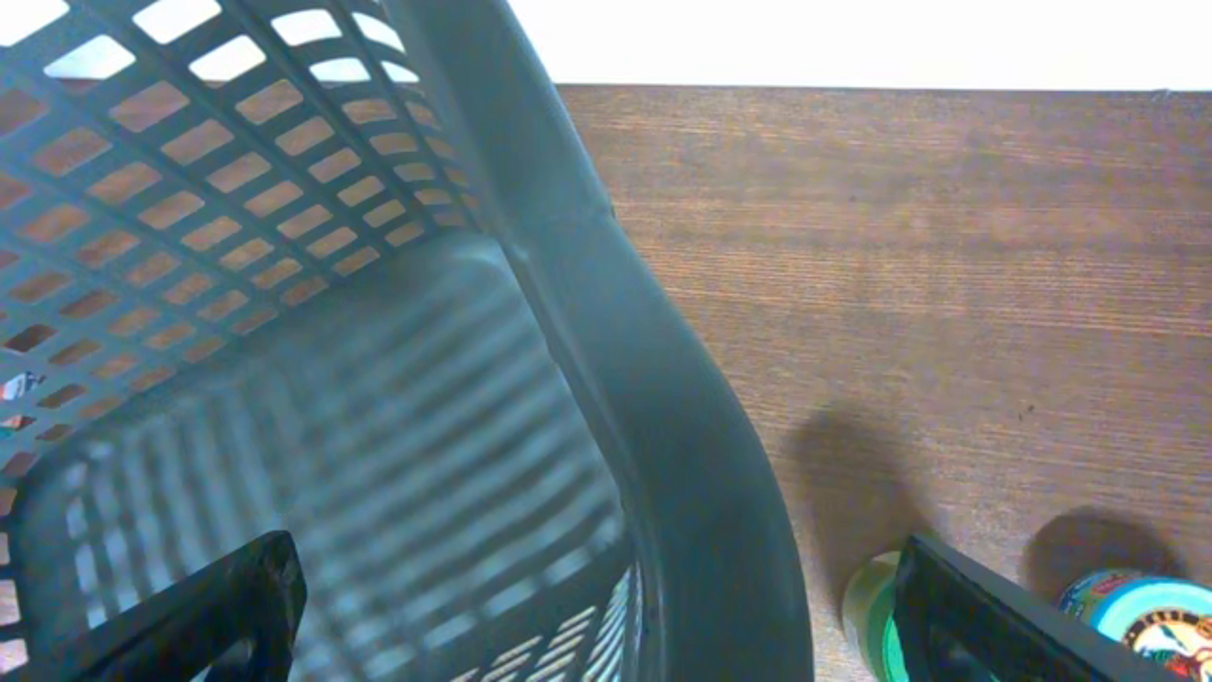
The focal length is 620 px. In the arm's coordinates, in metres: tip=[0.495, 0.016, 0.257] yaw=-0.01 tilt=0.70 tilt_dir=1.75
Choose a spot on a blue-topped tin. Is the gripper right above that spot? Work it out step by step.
Blue-topped tin: at (1142, 616)
Spot straight below the gripper: (675, 521)
Gap right in the picture ≈ 0.207 m
Gap up in the picture ≈ -0.038 m
Picture right, in the arm's axes = (cos(yaw), sin(yaw)) = (cos(-0.01), sin(-0.01)) = (1.000, -0.010)
Picture up, in the arm's axes = (-sin(yaw), cos(yaw)) = (0.010, 1.000)
Move = gap right × picture right + gap up × picture up = 0.207 × (1.000, -0.010) + (-0.038) × (0.010, 1.000) = (0.207, -0.040) m
Goal = tip + move = (0.495, 0.016) + (0.207, -0.040) = (0.702, -0.024) m
Distance to move = √(0.207² + (-0.040)²) = 0.211 m
Lined up (within 0.02 m)? 0.211 ≥ 0.02, so no
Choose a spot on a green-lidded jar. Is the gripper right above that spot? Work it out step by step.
Green-lidded jar: at (870, 610)
Spot straight below the gripper: (675, 521)
Gap right in the picture ≈ 0.086 m
Gap up in the picture ≈ -0.036 m
Picture right, in the arm's axes = (cos(yaw), sin(yaw)) = (cos(-0.01), sin(-0.01)) = (1.000, -0.010)
Picture up, in the arm's axes = (-sin(yaw), cos(yaw)) = (0.010, 1.000)
Move = gap right × picture right + gap up × picture up = 0.086 × (1.000, -0.010) + (-0.036) × (0.010, 1.000) = (0.086, -0.037) m
Goal = tip + move = (0.495, 0.016) + (0.086, -0.037) = (0.581, -0.021) m
Distance to move = √(0.086² + (-0.037)²) = 0.094 m
Lined up (within 0.02 m)? 0.094 ≥ 0.02, so no
